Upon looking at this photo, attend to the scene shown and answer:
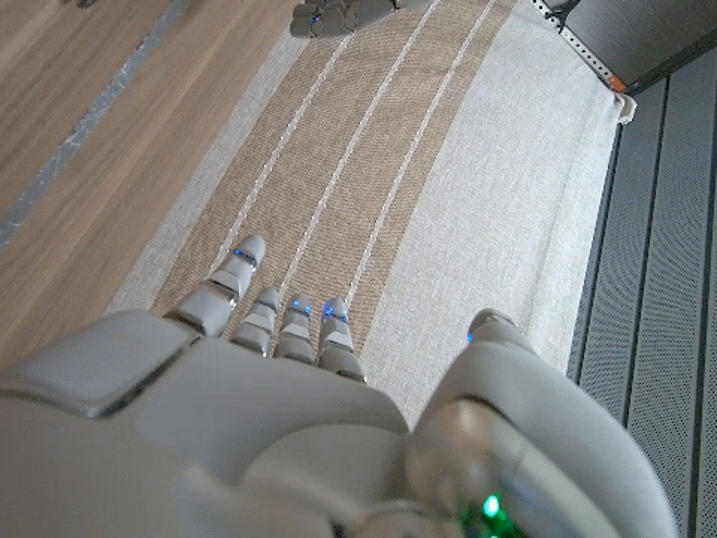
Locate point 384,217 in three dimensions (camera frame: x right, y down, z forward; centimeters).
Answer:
(4.5, -8.6, 60.9)

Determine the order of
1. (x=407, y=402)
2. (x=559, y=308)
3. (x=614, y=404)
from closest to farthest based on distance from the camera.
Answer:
1. (x=407, y=402)
2. (x=559, y=308)
3. (x=614, y=404)

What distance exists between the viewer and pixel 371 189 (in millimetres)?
613

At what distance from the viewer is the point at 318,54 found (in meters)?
0.627

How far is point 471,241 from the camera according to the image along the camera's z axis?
67.4 centimetres

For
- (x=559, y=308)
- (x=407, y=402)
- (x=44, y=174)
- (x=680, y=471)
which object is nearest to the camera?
(x=44, y=174)

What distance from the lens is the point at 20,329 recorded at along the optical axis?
0.266 m

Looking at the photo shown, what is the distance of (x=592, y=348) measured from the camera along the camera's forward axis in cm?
132.3

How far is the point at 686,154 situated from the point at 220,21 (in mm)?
1787

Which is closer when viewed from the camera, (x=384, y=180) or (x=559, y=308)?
(x=384, y=180)

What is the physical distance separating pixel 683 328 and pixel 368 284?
118.5cm

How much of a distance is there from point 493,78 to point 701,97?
4.308 ft

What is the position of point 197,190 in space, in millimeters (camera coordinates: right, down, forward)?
(-247, -111, 488)

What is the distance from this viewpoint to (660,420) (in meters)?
1.079

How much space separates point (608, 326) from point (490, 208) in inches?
37.30

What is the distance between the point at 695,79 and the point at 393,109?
1674mm

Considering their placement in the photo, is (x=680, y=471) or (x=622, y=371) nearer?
(x=680, y=471)

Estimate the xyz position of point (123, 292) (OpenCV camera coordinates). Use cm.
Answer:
(-32.1, 2.9, 42.2)

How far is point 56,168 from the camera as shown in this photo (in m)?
0.224

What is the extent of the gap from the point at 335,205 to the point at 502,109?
0.473m

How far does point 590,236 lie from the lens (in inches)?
32.43

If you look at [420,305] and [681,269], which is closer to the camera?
[420,305]

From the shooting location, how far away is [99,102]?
0.777 ft
